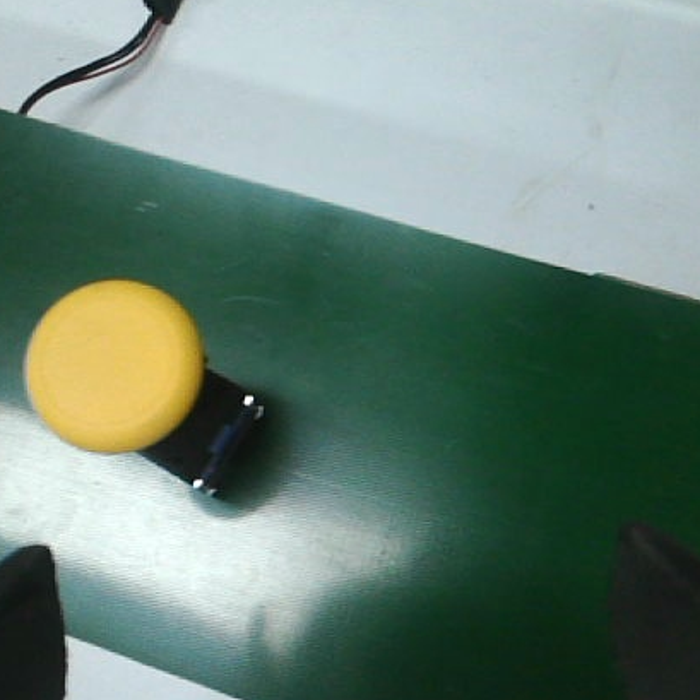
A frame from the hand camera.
how much sideways and how much vertical for the gripper to target the yellow button at [115, 356]
A) right: 4.7 cm, up: 1.3 cm B) left: 4.7 cm, up: 1.3 cm
B
Compute the depth of the yellow button at [115, 356] in camera coordinates.
A) 3.7 cm B) 17.1 cm C) 1.7 cm D) 7.9 cm
B
